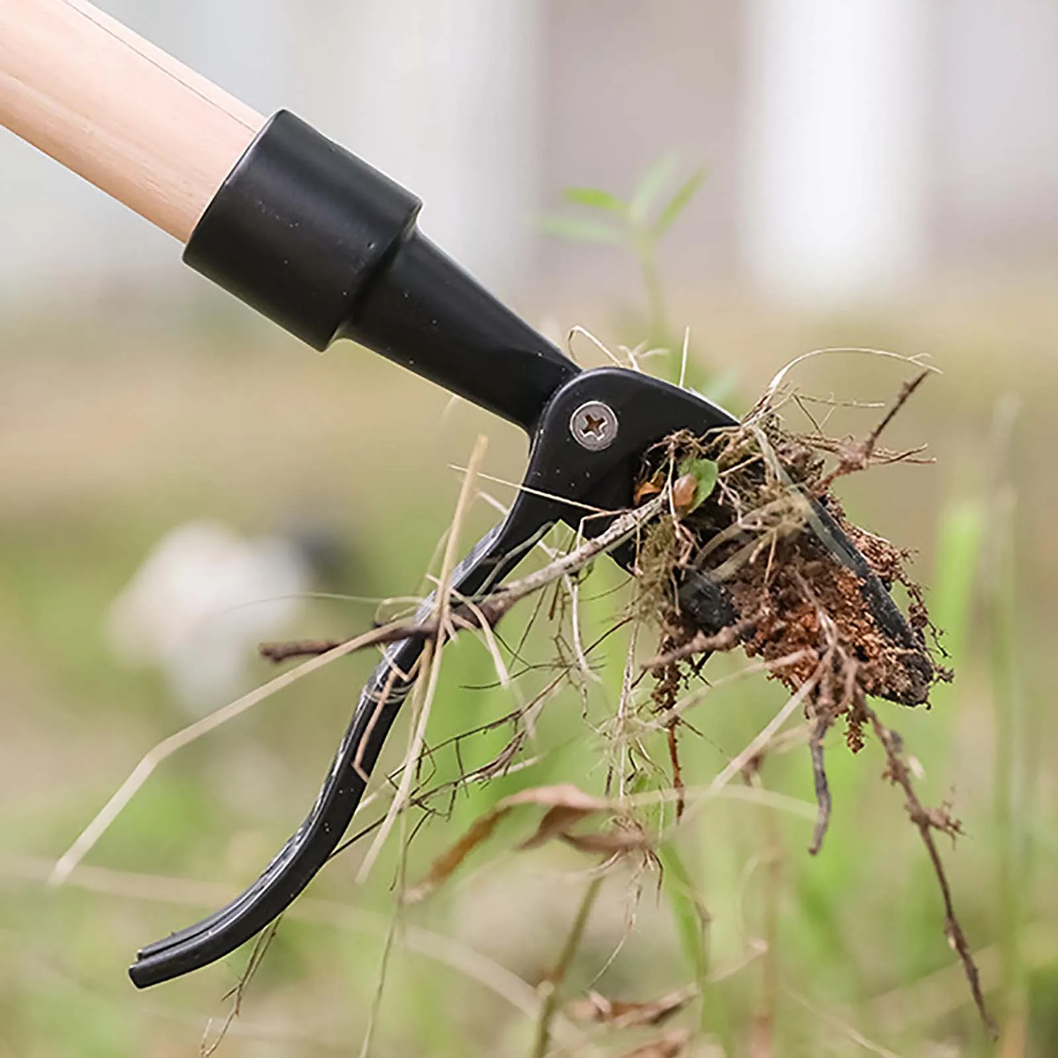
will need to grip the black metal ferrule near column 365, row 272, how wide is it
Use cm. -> 3.4 centimetres
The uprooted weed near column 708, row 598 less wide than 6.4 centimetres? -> No
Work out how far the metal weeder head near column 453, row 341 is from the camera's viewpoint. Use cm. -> 35.3 centimetres
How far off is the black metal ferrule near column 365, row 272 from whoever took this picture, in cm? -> 34.3 centimetres
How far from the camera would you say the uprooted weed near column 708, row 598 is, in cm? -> 35.8 centimetres
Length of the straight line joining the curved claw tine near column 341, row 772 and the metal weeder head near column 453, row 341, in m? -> 0.086 metres
